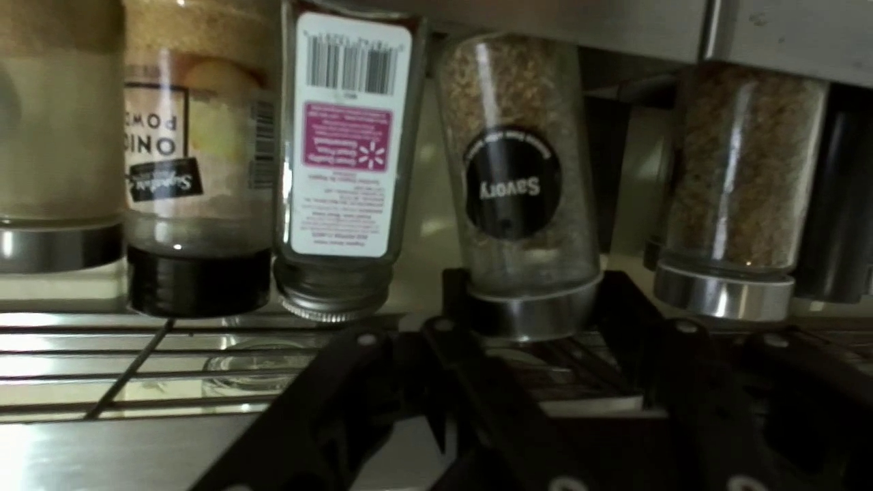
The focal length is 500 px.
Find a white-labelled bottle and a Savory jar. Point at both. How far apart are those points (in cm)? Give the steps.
White-labelled bottle: at (344, 137), depth: about 14.4 cm
Savory jar: at (515, 171), depth: about 14.2 cm
Difference in the image plane: about 5.0 cm
Depth difference = 14.4 - 14.2 = 0.2 cm
Total distance = sqrt(difference in the image plane^2 + depth difference^2) = sqrt(5.0^2 + 0.2^2) = 5.0 cm
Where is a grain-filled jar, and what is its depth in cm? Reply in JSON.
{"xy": [747, 171], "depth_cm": 15.8}
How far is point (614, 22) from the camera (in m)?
0.128
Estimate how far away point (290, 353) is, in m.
0.185
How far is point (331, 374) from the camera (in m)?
0.104
